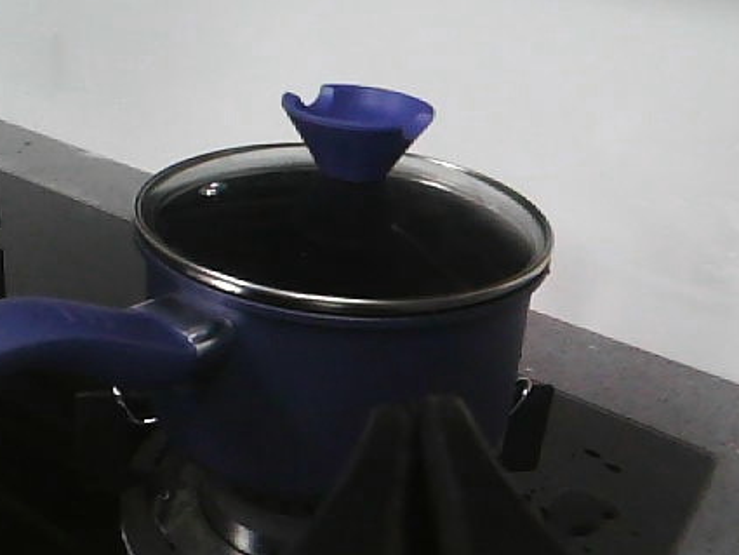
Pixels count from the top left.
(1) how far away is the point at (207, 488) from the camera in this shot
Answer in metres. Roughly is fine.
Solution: 0.37 metres
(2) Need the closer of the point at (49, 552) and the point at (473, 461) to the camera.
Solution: the point at (473, 461)
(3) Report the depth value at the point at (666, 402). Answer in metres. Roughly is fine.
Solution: 0.53 metres
